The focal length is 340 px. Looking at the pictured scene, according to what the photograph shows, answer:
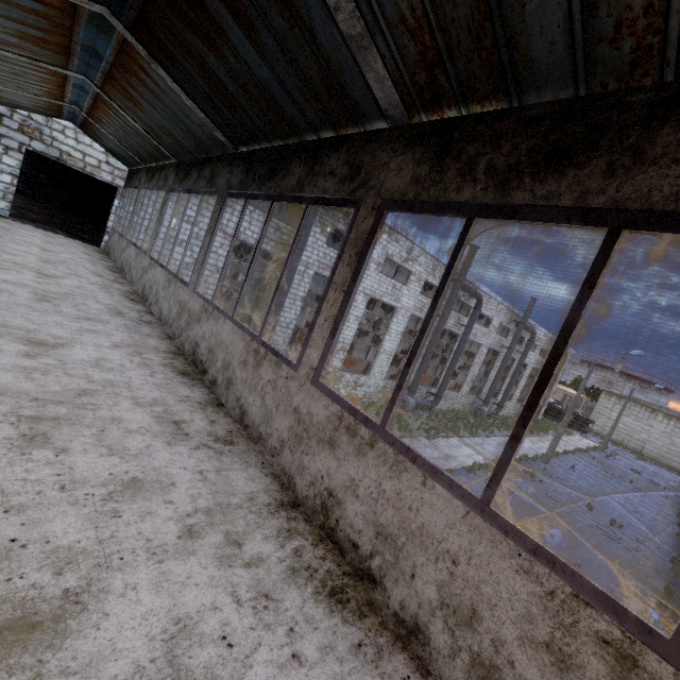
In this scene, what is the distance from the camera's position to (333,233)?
30.4 m

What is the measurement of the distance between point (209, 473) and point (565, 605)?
2.17 metres

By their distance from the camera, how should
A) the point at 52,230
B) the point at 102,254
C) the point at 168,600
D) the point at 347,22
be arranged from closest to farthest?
the point at 168,600 < the point at 347,22 < the point at 102,254 < the point at 52,230

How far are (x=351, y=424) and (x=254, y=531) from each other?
0.89 metres

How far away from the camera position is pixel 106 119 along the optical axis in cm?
760

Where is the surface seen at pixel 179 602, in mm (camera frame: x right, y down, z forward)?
(-727, 1187, 1535)

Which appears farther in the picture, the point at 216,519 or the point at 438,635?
the point at 216,519

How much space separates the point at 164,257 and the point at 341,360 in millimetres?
11509

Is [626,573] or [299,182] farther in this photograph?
[626,573]

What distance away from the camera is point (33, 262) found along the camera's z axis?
646cm

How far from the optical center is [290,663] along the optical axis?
1.47 meters

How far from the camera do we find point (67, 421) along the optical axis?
8.02 ft

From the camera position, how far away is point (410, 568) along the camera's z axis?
6.06ft

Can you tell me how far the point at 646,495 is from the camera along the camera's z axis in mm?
29141

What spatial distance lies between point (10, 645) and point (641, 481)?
4750cm

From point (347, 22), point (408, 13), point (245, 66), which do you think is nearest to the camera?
point (408, 13)

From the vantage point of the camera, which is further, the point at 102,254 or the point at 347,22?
the point at 102,254

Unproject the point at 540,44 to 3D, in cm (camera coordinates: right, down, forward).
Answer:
(95, -141, 162)

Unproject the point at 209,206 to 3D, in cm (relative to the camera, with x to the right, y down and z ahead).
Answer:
(-523, -536, 1366)

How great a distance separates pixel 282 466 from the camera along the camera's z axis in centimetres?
279

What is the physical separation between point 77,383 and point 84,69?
5.80 meters

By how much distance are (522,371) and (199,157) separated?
4459 cm

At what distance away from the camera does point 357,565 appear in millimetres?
2090
